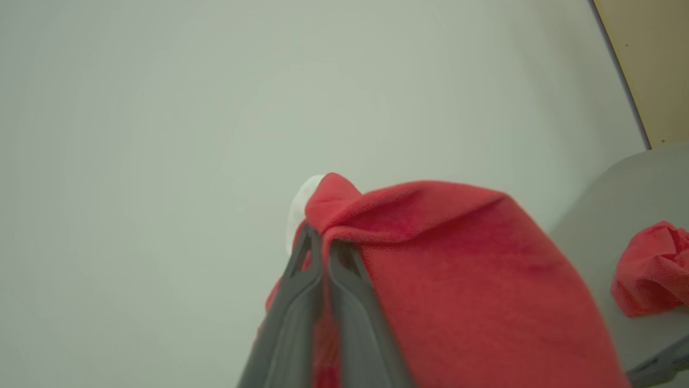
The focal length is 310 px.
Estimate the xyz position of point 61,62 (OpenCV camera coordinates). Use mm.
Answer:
(-344, -161, 341)

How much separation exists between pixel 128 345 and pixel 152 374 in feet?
0.147

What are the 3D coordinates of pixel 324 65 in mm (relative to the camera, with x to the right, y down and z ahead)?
(-33, -224, 528)

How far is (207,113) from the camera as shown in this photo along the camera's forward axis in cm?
42.2

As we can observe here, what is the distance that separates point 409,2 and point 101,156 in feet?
2.122

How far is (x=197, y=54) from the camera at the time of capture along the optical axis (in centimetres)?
42.4

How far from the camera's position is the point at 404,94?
2.001 ft

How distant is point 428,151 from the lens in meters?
0.619

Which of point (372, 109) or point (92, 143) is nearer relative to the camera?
point (92, 143)

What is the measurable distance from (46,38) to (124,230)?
25.5cm

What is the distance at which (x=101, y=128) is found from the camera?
0.354 m

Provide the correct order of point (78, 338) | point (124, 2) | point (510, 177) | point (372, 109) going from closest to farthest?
1. point (78, 338)
2. point (124, 2)
3. point (372, 109)
4. point (510, 177)

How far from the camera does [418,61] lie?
644 millimetres

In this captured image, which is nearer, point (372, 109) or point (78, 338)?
point (78, 338)

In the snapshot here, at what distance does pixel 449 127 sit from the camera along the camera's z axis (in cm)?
65.9

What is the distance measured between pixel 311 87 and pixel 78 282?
0.414 m

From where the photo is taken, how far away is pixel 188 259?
384 millimetres

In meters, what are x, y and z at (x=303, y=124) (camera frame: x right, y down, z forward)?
(-0.065, -0.111, 0.494)

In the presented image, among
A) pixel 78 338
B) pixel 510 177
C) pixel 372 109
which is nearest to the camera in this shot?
pixel 78 338

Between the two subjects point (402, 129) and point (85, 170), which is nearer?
point (85, 170)

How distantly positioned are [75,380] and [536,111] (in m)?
1.083

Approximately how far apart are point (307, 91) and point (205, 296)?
13.56 inches

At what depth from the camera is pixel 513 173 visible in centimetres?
73.7
